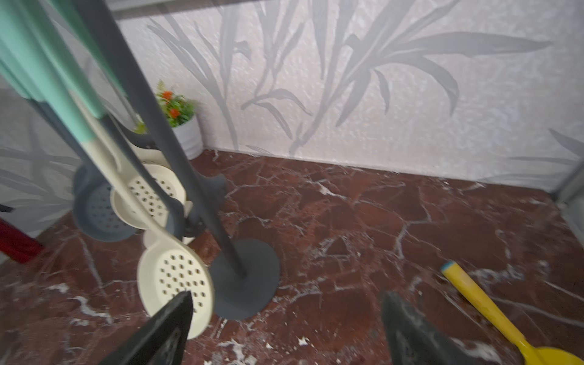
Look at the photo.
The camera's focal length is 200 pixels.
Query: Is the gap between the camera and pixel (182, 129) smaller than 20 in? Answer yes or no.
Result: no
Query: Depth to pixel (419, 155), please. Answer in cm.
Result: 50.7 cm
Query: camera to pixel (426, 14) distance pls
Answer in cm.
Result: 35.6 cm
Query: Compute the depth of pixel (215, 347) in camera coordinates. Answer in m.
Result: 0.308 m
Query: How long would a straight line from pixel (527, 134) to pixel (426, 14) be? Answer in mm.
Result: 301 mm
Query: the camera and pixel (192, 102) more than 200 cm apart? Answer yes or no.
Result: no
